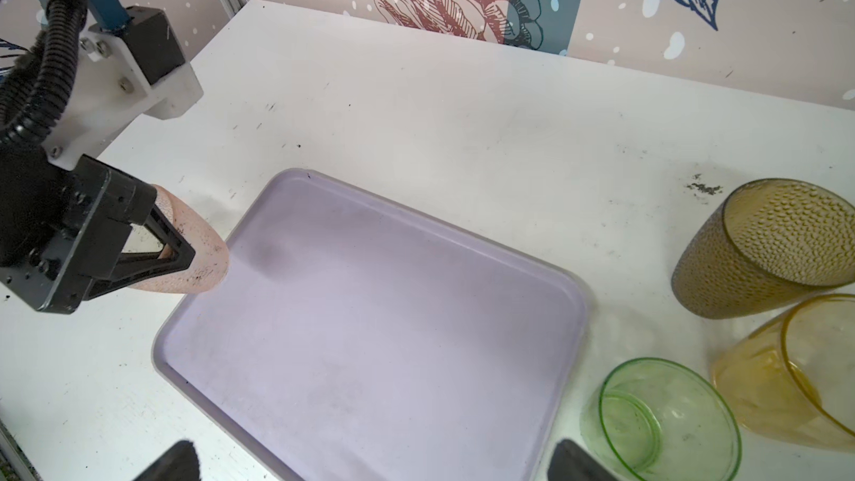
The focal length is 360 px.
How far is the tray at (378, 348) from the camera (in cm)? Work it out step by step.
Actual size ≈ 38.8 cm
Opposite edges: (180, 303), (542, 448)
Size in pixels = √((542 - 180)² + (448 - 303)²) = 390 px
Depth = focal length × actual size / size in pixels = 360 × 38.8 / 390 = 35.8 cm
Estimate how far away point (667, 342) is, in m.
0.302
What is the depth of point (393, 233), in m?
0.398
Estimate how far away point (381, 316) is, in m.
0.359
